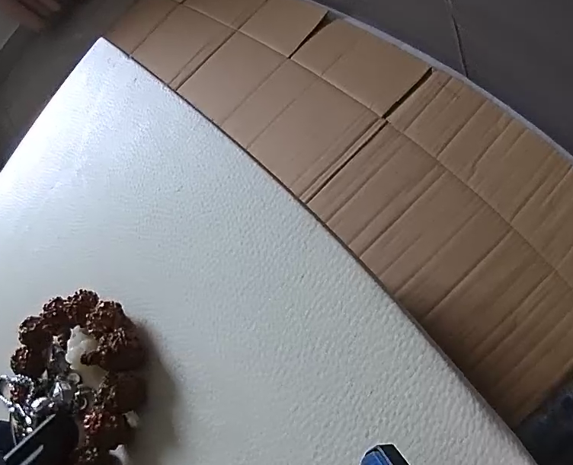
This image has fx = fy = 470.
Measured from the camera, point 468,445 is 0.12 metres away.
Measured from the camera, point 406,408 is 0.13 metres away.
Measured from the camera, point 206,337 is 0.18 metres away.
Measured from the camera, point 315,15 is 0.87 metres away.
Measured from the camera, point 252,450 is 0.15 metres away.
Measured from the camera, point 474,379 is 0.52 metres away.
